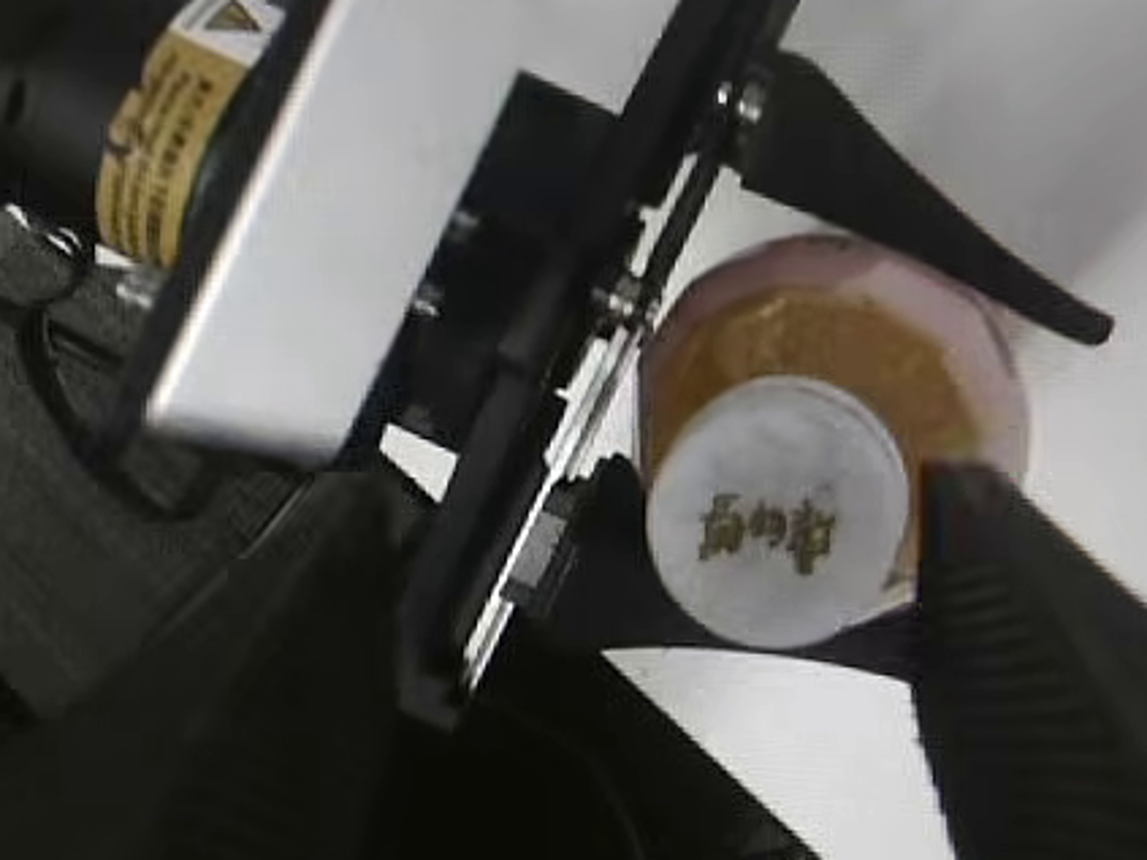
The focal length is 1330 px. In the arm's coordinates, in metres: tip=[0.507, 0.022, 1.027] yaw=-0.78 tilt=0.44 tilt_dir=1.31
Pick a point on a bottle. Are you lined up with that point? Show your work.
Bottle: at (798, 546)
Where the gripper would land: (716, 499)
Gap right in the image ~ 0.009 m
Gap up in the image ~ -0.005 m
Image right, in the arm's axes = (cos(yaw), sin(yaw)) = (cos(-0.78), sin(-0.78)) = (0.711, -0.703)
Image up, in the arm's axes = (-sin(yaw), cos(yaw)) = (0.703, 0.711)
Move = gap right * image right + gap up * image up = 0.009 * (0.711, -0.703) + (-0.005) * (0.703, 0.711) = (0.003, -0.010) m
Goal = tip + move = (0.507, 0.022) + (0.003, -0.010) = (0.510, 0.012) m
Distance to move = sqrt(0.003**2 + (-0.010)**2) = 0.010 m
Lined up (within 0.02 m)? 0.010 < 0.02, so yes
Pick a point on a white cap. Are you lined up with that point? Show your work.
White cap: at (779, 492)
Where the gripper would land: (716, 499)
Gap right in the image ~ 0.007 m
Gap up in the image ~ 0.001 m
Image right, in the arm's axes = (cos(yaw), sin(yaw)) = (cos(-0.78), sin(-0.78)) = (0.711, -0.703)
Image up, in the arm's axes = (-sin(yaw), cos(yaw)) = (0.703, 0.711)
Move = gap right * image right + gap up * image up = 0.007 * (0.711, -0.703) + 0.001 * (0.703, 0.711) = (0.006, -0.004) m
Goal = tip + move = (0.507, 0.022) + (0.006, -0.004) = (0.513, 0.018) m
Distance to move = sqrt(0.006**2 + (-0.004)**2) = 0.007 m
Lined up (within 0.02 m)? 0.007 < 0.02, so yes
